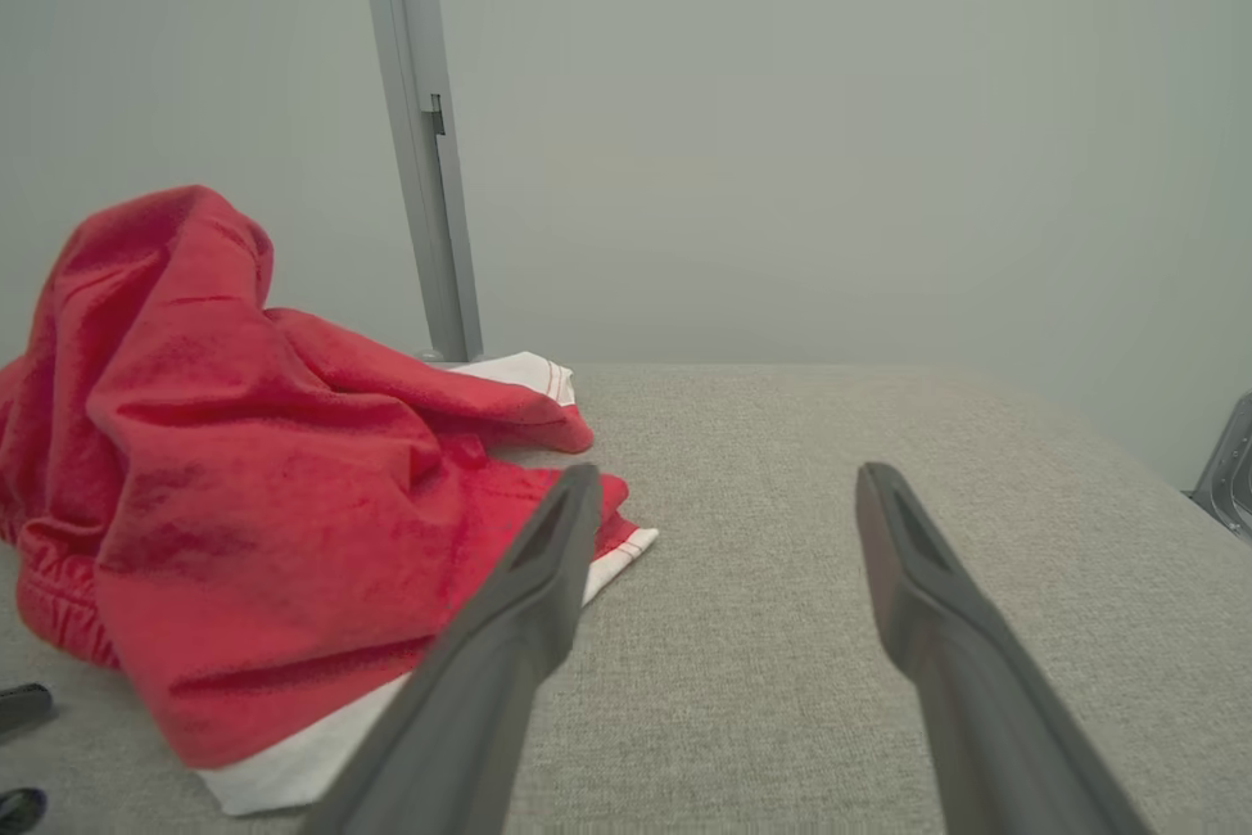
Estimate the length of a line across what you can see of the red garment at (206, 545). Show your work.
Real size ~ 12.4 cm
Edges: (128, 675), (338, 328)
Size in the image = sqrt((338 - 128)**2 + (675 - 328)**2) = 406 px
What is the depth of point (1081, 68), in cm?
61.4
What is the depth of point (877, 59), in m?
0.60
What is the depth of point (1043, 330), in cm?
76.0
